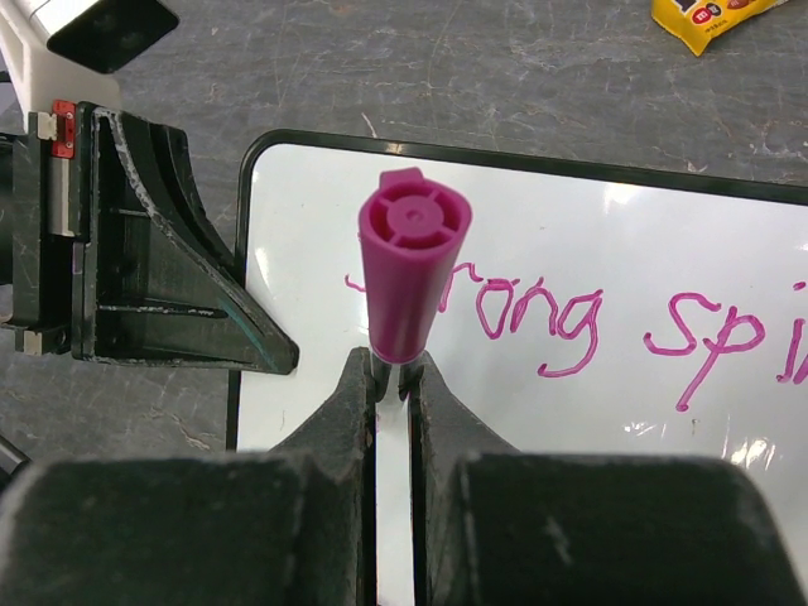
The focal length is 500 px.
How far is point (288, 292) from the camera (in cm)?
21.3
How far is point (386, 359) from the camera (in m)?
0.10
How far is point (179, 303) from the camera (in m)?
0.21
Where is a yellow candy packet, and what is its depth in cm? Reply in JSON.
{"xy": [697, 22], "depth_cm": 35.4}
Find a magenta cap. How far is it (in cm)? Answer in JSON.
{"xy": [413, 221], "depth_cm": 5.8}
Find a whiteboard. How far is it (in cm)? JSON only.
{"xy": [624, 312], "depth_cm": 17.2}
